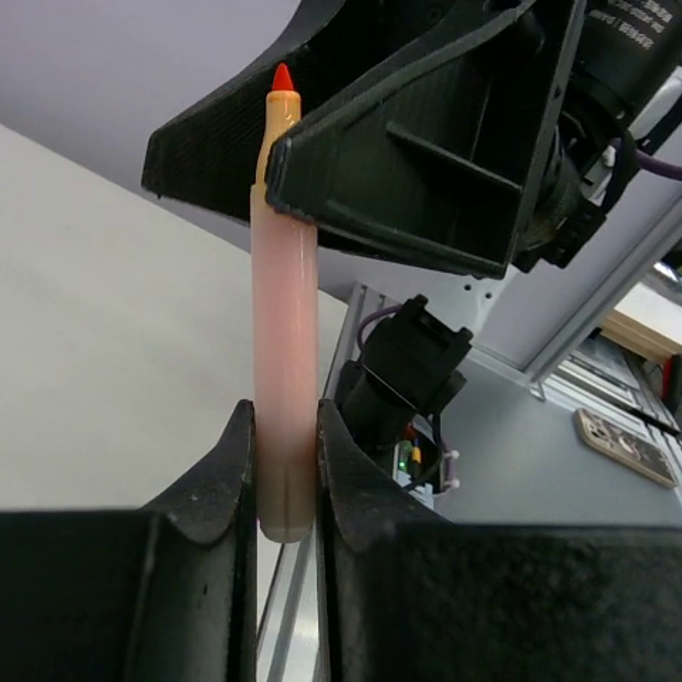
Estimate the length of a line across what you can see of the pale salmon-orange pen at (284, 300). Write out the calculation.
Actual size ≈ 10.6 cm
Endpoints: (281, 64), (289, 541)
Size in the image = sqrt((289 - 281)^2 + (541 - 64)^2) = 477 px
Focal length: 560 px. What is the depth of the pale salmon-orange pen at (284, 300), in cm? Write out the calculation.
Depth = focal length * actual size / size in the image = 560 * 10.6 / 477 = 12.4 cm
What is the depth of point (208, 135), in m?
0.13
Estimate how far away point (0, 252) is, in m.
0.54
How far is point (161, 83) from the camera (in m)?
0.71
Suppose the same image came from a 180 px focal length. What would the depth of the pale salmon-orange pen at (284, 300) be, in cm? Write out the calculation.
Depth = focal length * actual size / size in the image = 180 * 10.6 / 477 = 4.0 cm
